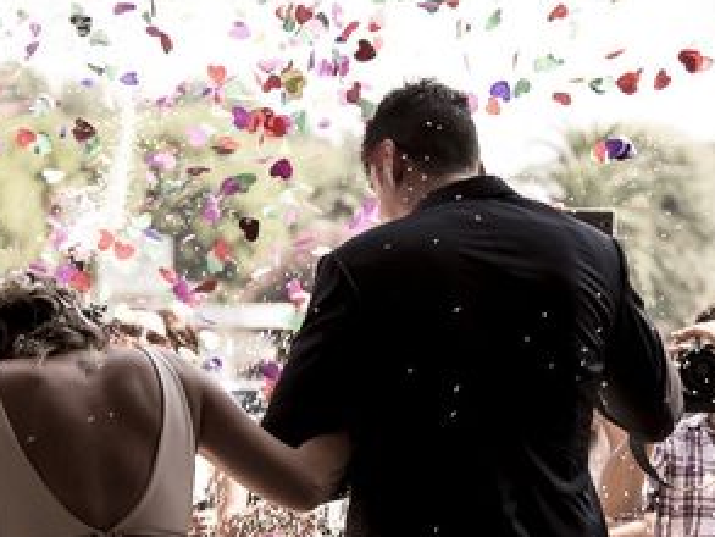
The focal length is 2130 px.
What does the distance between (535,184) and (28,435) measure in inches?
65.1

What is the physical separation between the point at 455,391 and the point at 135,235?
323 cm

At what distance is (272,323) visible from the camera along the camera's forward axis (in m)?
6.98

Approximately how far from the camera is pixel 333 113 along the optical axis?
654cm

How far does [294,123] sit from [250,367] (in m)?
1.00

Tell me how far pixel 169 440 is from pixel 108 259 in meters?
3.05

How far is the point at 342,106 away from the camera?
6523 mm

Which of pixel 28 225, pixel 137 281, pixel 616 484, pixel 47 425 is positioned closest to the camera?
pixel 47 425

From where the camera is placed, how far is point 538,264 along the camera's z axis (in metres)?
4.09

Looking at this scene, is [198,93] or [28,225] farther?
[28,225]

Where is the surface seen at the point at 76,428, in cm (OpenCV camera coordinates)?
(-52, 29, 391)

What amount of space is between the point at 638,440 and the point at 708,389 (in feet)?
4.56

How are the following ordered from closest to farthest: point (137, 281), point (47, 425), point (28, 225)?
point (47, 425)
point (137, 281)
point (28, 225)

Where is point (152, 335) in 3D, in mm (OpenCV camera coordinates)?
(-606, 199, 6317)

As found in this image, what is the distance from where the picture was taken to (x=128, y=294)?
7134 millimetres

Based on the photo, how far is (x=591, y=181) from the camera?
6562 cm

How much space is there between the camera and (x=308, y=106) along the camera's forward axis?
6.56 metres

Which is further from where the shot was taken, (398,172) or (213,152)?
(213,152)

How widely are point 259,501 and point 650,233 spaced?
65634mm

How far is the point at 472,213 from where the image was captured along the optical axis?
13.6 feet

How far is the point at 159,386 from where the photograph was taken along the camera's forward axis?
13.0ft

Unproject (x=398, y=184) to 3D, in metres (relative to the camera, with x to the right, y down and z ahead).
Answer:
(0.08, -0.17, 4.32)
